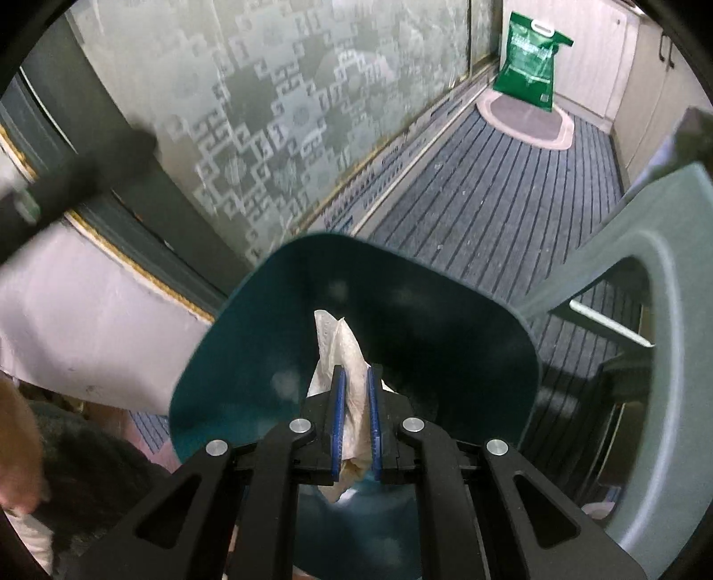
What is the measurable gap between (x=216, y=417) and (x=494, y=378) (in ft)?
0.80

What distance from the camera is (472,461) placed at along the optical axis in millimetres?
66

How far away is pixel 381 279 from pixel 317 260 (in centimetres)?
5.6

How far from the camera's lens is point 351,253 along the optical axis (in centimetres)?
21.4

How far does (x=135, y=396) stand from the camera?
0.666 feet

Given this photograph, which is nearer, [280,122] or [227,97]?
[227,97]

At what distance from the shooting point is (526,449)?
1.122ft

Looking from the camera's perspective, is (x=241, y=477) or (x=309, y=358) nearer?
(x=241, y=477)

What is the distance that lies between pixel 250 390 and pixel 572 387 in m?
0.52

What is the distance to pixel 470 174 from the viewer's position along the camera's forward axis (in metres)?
0.59

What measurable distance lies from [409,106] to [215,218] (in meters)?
0.46

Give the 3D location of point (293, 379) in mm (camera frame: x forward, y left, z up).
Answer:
(329, 79, -98)

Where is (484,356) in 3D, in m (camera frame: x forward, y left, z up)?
(0.211, -0.109, -0.047)

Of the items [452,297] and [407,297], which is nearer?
[452,297]

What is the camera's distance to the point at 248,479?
0.06 meters

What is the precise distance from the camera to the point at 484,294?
0.17m

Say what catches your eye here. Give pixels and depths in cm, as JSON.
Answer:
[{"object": "teal bin", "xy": [250, 357], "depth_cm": 23.6}, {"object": "crumpled tissue", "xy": [343, 357], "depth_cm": 12.1}]

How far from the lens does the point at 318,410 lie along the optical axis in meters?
0.09
